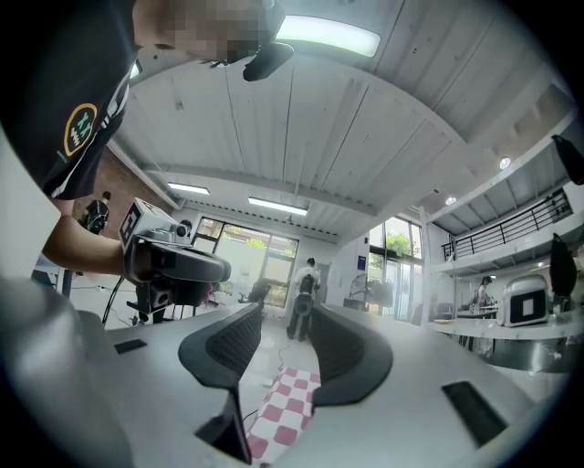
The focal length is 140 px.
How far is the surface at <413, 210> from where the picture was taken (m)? Along the camera's viewing axis, the surface at <413, 210> is 5.003 metres out.
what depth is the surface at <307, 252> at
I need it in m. The distance between the lens and the surface at <307, 252> is 4.126 metres.
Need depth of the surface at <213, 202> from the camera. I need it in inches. The z-distance from the camera to the surface at <213, 202> is 155.7 inches.
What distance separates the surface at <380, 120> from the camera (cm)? In this image, the depth of the surface at <380, 120> is roughly 107.6 centimetres.
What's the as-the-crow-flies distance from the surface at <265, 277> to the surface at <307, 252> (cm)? Measured in 3D, the distance from the surface at <265, 277> to the surface at <307, 252> is 148.7 centimetres.
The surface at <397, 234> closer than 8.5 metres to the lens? yes
